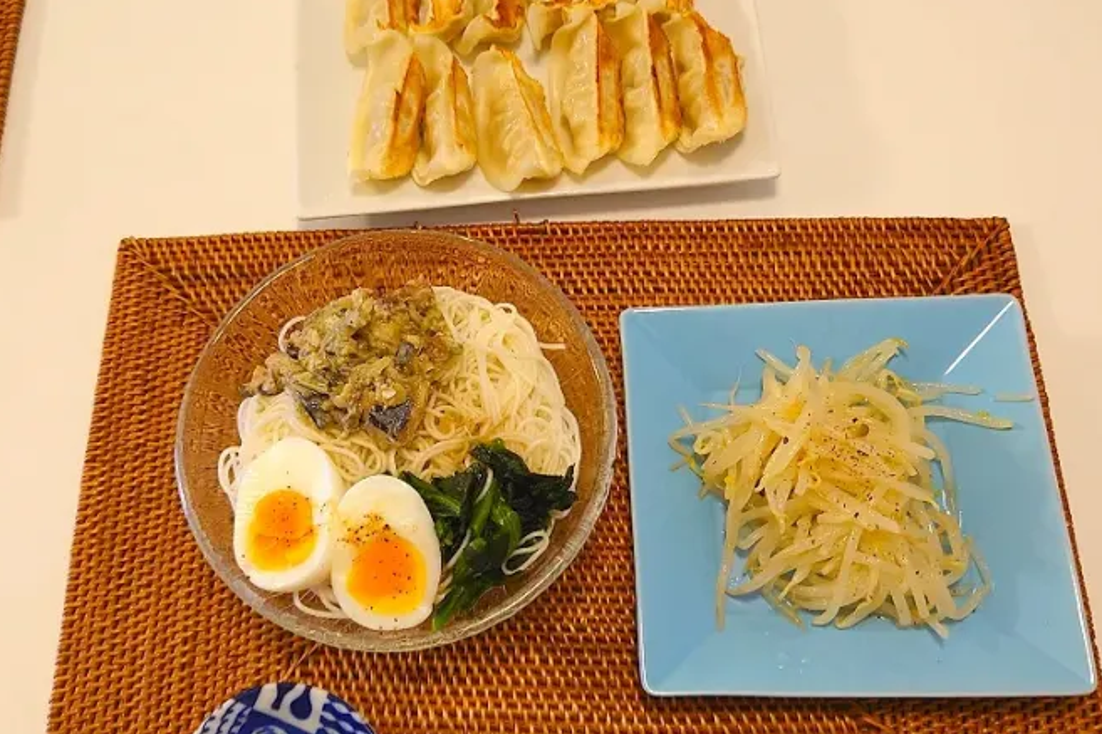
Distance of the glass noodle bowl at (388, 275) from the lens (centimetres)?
56.9
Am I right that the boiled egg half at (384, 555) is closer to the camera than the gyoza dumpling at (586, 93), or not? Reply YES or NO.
YES
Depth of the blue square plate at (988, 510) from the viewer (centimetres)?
50.0
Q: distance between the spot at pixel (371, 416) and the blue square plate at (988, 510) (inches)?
9.2
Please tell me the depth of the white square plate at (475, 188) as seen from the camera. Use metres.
0.594
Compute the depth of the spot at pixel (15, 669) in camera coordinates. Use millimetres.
540
